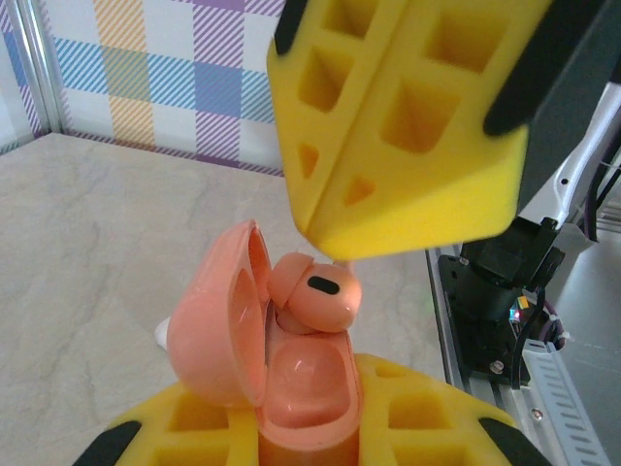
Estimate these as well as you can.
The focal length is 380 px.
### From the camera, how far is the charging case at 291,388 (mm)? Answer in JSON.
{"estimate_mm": 76}

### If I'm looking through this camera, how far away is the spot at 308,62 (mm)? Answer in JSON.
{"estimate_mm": 70}

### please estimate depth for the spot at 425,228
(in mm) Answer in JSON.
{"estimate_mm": 66}

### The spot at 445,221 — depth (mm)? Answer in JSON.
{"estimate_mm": 65}

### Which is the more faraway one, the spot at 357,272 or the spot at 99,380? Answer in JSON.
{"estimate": "spot at 357,272"}

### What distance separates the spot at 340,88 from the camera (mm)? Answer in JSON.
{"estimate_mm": 75}

